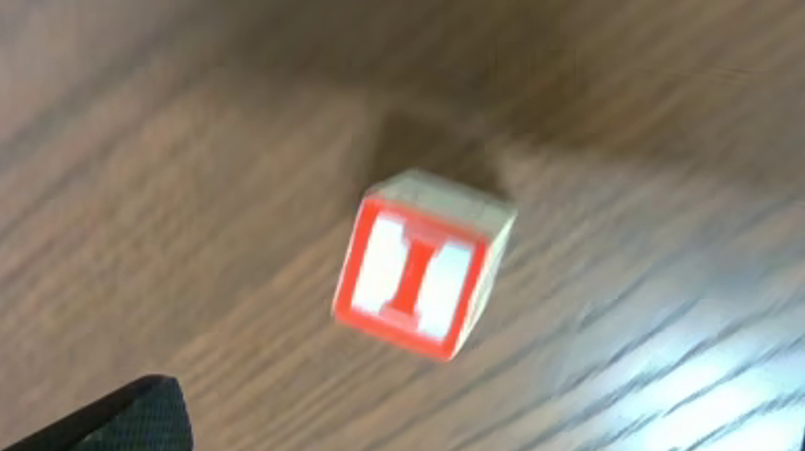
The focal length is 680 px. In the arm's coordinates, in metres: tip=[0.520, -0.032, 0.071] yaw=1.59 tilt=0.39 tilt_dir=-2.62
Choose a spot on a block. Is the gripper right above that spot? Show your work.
Block: at (431, 225)
Where the gripper would land: (547, 274)
Error right in the picture ≈ -0.021 m
Error up in the picture ≈ 0.017 m
Picture right, in the arm's axes = (cos(yaw), sin(yaw)) = (cos(1.59), sin(1.59)) = (-0.019, 1.000)
Picture up, in the arm's axes = (-sin(yaw), cos(yaw)) = (-1.000, -0.019)
Move = error right × picture right + error up × picture up = -0.021 × (-0.019, 1.000) + 0.017 × (-1.000, -0.019) = (-0.017, -0.021) m
New position = tip + move = (0.520, -0.032) + (-0.017, -0.021) = (0.503, -0.053) m
Length of the move = √((-0.017)² + (-0.021)²) = 0.027 m
Lined up (within 0.02 m)? 0.027 ≥ 0.02, so no
